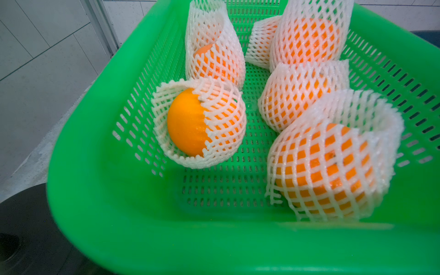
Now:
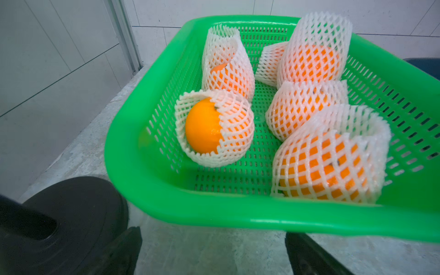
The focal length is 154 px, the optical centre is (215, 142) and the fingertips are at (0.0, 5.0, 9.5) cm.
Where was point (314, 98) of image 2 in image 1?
[313, 83]
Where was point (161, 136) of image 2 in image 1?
[135, 139]
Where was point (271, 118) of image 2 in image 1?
[265, 107]
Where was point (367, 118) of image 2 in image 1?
[373, 104]
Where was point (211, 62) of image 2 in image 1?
[195, 43]
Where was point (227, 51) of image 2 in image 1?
[213, 29]
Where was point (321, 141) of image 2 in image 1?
[324, 138]
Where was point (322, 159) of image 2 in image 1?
[324, 159]
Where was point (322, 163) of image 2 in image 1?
[324, 164]
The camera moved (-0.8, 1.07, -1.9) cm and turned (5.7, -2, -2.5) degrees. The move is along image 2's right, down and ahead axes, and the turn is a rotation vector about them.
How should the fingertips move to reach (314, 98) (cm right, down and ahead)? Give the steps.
Same point in image 1: (313, 83)
Lens distortion: small
Corrected for the turn = (313, 83) rotated by (-5.7, 2, 2.5) degrees = (320, 103)
Parallax in x = 320 − 314 = 6 px, too small to triangulate
Estimated depth ≈ 16.1 cm
Right of the camera ≈ 10.4 cm
Down from the camera ≈ -4.3 cm
From the fingertips = (right, down, depth) − fingertips = (10.4, -4.3, 16.1) − (0.0, 5.0, 9.5) = (10.4, -9.3, 6.6) cm
Between the fingers? no
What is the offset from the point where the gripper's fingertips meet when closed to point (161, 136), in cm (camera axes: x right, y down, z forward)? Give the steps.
Same point in image 1: (135, 139)
Lens distortion: small
Corrected for the turn = (135, 139) rotated by (-5.7, 2, 2.5) degrees = (141, 151)
Parallax in x = 141 − 161 = -20 px
Pixels from centre = 141 − 215 = -74 px
Depth = (focal length × move right − pixels from centre × move ahead) ÷ parallax = (154 × (-0.8) − (-74) × (-1.9)) ÷ (-20) = (-123.2 − 140.6) ÷ (-20) = -263.8 ÷ (-20) = 13.2 cm
Right of the camera = (x − centre x) × depth ÷ focal length = (161 − 215) × 13.2 ÷ 154 = -4.6 cm
Down from the camera = (y − centre y) × depth ÷ focal length = (136 − 142) × 13.2 ÷ 154 = -0.5 cm
From the fingertips = (right, down, depth) − fingertips = (-4.6, -0.5, 13.2) − (0.0, 5.0, 9.5) = (-4.6, -5.5, 3.7) cm
Between the fingers? no
